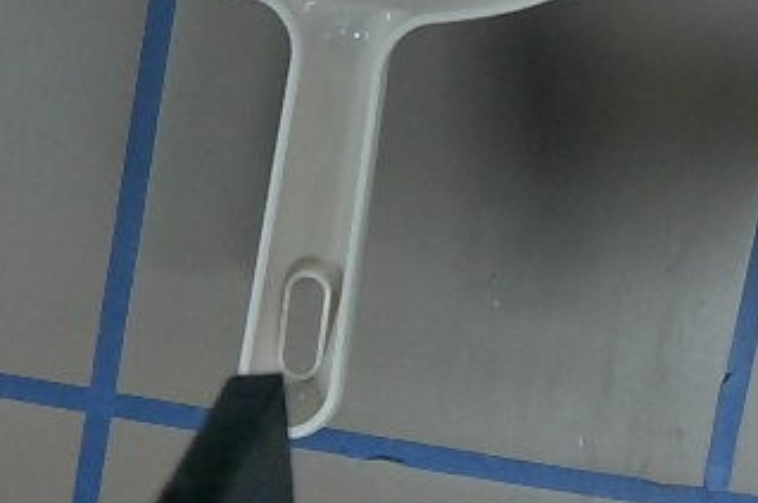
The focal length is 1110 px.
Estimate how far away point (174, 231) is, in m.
0.409
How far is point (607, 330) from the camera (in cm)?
42.2
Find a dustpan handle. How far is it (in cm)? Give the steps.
Location: (302, 297)
Opposite edges: (266, 214), (362, 228)
Span in the image = sqrt((362 - 266)**2 + (228 - 214)**2) = 97 px
Physical span ~ 2.9 cm
Depth = focal length * physical span / span in the image = 1110 * 2.9 / 97 = 33.2 cm
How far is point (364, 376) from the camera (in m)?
0.419
